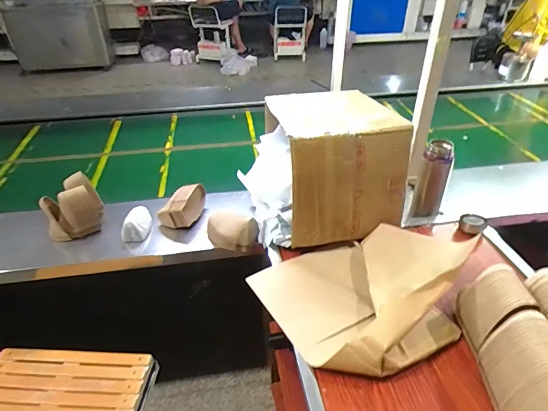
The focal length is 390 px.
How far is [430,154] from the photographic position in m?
1.016

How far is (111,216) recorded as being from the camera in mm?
1120

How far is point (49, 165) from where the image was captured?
1.431 metres

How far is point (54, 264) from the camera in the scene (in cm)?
101.8

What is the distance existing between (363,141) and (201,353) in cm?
141.4

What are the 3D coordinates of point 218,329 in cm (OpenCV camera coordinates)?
(-25.9, 58.4, 182.0)

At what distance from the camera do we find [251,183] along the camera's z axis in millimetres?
1048

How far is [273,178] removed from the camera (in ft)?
3.476

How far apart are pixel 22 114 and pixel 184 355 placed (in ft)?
4.307

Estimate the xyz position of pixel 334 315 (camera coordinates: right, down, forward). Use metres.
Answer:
(0.128, 0.230, 0.808)

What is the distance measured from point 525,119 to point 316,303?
162.3 centimetres

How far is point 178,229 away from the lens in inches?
42.96

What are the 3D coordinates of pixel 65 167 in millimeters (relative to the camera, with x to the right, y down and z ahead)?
(-789, -145, 1456)

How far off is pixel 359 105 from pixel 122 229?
71.2 centimetres

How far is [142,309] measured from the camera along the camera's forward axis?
1.820 metres

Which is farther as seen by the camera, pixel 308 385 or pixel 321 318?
pixel 321 318

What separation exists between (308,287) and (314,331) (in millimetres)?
124

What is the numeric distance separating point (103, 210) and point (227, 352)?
1040 mm

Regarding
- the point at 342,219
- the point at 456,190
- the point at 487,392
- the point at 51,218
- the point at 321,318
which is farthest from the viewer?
the point at 456,190

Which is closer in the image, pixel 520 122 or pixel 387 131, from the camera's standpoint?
pixel 387 131

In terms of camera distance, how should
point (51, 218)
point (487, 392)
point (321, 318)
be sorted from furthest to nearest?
point (51, 218) > point (321, 318) > point (487, 392)

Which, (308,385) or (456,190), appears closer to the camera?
(308,385)

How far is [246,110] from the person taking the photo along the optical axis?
72.06 inches
